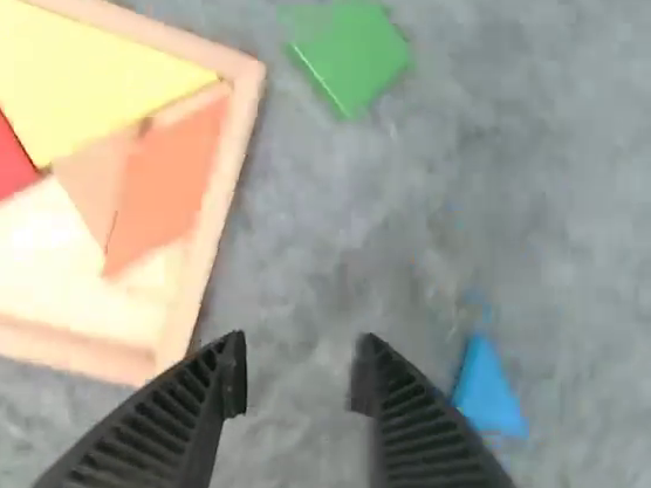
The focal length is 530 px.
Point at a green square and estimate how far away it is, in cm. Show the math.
Pixel: (358, 53)
Edges: (316, 84), (389, 21)
Apparent span = sqrt((389 - 316)^2 + (84 - 21)^2) = 96 px
Real span: about 3.6 cm
Distance from the camera = focal length * real span / apparent span = 530 * 3.6 / 96 = 19.9 cm
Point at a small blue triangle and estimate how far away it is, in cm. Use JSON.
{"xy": [485, 398], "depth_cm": 21.2}
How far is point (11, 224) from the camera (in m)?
0.184
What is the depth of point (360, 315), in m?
0.209
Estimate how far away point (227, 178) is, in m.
0.193
